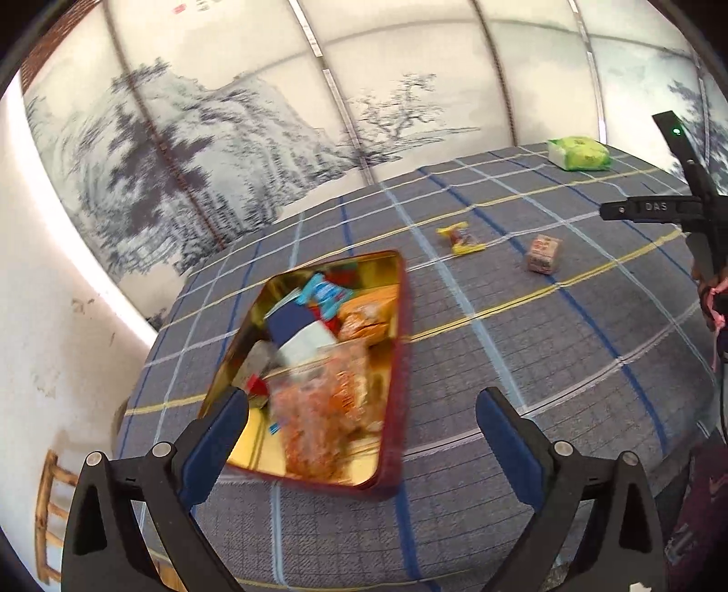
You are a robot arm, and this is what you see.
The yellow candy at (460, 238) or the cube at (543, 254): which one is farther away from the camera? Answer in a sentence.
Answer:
The yellow candy is the more distant one.
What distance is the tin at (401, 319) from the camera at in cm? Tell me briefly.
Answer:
Depth: 22.6 centimetres.
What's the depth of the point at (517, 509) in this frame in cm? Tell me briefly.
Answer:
Roughly 12.6 centimetres.
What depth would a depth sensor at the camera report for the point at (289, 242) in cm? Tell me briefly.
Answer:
54.3 centimetres from the camera.
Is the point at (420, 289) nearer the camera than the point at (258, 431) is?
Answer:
no
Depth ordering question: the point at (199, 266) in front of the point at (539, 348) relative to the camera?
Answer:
no
